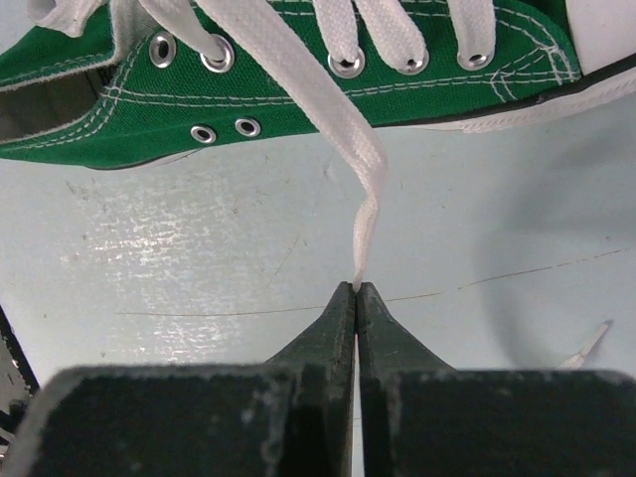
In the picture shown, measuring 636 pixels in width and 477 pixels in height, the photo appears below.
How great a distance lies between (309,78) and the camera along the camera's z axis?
3.79 inches

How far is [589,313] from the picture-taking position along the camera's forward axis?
0.165 m

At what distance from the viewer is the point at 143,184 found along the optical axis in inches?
8.75

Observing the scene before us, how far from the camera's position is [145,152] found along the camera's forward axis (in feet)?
0.538

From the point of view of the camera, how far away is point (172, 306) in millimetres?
245

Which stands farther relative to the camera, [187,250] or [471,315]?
[187,250]

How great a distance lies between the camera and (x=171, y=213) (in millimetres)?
222

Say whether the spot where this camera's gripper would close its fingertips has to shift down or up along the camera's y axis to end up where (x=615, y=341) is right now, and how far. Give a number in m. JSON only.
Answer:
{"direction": "down", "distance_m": 0.025}

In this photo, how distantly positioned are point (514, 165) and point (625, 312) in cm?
7.6

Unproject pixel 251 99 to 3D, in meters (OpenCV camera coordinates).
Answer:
(-0.019, -0.040, 0.125)

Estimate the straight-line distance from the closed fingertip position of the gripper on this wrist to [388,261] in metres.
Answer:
0.045

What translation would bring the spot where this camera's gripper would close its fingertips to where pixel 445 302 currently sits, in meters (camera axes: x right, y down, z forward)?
(0.044, 0.010, 0.038)

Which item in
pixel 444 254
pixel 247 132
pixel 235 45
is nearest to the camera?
pixel 235 45

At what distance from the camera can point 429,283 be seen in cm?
18.6

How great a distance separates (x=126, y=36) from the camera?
0.418 ft

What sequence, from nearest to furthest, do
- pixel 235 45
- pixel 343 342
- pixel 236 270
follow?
pixel 343 342 < pixel 235 45 < pixel 236 270

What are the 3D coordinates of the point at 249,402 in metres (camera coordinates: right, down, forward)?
(-0.005, 0.013, 0.034)

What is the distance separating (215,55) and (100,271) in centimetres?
18.1

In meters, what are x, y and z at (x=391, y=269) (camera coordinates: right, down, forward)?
(0.033, 0.014, 0.190)

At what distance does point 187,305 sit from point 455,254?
0.147 meters

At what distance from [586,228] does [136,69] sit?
163 mm

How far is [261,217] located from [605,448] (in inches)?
7.23

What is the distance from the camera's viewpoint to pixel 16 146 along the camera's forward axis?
15.3 centimetres

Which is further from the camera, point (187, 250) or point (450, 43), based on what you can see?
point (187, 250)

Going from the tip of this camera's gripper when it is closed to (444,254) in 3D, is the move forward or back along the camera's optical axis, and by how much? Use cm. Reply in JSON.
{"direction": "forward", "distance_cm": 3.0}

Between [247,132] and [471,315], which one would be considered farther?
[471,315]

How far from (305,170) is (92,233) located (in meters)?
0.134
